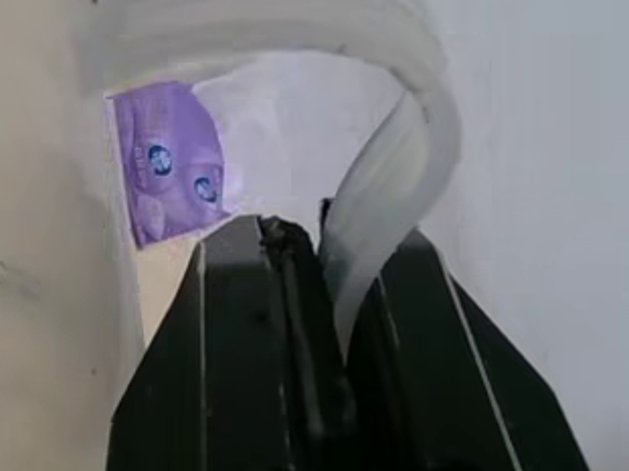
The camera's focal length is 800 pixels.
How far would I have to move to get from pixel (x=391, y=229) to pixel (x=255, y=316) in a straight line? (Unit: millimetres) Return JSON.
Answer:
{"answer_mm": 15}
How far back from the lens is pixel (x=255, y=316)? (Unit: millimetres) Return JSON.
Answer:
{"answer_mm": 66}
Say how far pixel (x=338, y=348) is from pixel (x=375, y=273). (Unit: millimetres) Return JSON.
Answer:
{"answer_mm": 8}
Depth of pixel (x=409, y=209) from the viewer? (Unit: millimetres) Return JSON.
Answer:
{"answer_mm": 71}
Give me the depth of pixel (x=338, y=348). (Unit: millimetres) Return JSON.
Answer:
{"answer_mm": 66}
